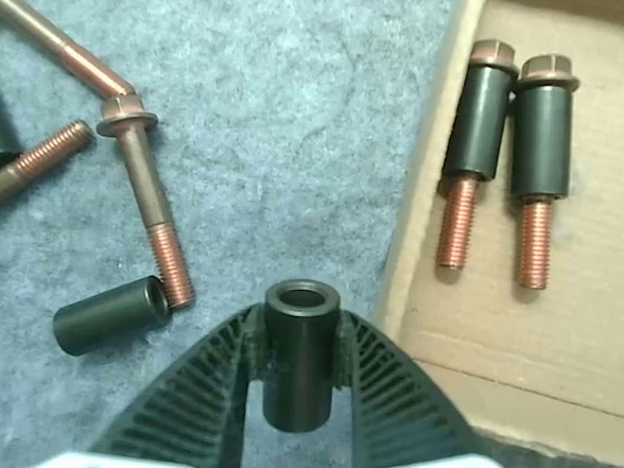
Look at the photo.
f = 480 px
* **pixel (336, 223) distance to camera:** 17.2 centimeters
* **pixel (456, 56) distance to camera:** 12.1 centimeters
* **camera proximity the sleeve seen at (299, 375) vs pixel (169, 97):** the sleeve seen at (299, 375)
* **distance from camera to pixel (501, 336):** 16.4 centimeters
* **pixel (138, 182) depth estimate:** 16.9 centimeters
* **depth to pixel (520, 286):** 16.4 centimeters
